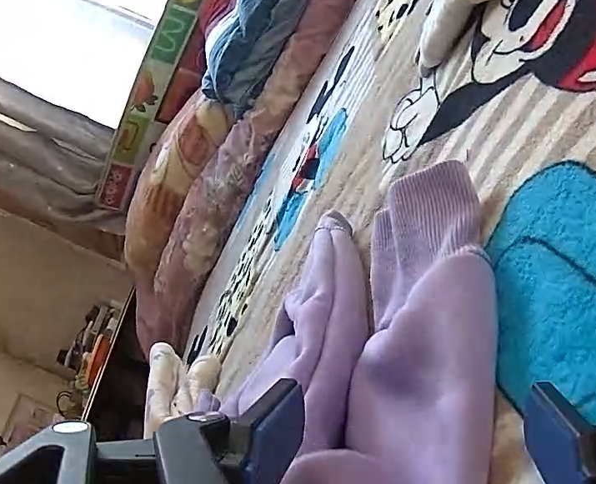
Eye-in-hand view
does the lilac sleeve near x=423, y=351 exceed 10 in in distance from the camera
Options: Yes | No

No

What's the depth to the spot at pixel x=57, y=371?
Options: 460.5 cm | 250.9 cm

250.9 cm

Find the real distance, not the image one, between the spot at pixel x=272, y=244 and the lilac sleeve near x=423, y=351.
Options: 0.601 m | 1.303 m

0.601 m

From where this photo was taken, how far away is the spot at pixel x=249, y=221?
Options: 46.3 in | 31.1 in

46.3 in

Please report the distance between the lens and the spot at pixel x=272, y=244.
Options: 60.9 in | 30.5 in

30.5 in

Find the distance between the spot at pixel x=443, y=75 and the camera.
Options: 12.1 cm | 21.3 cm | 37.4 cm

37.4 cm

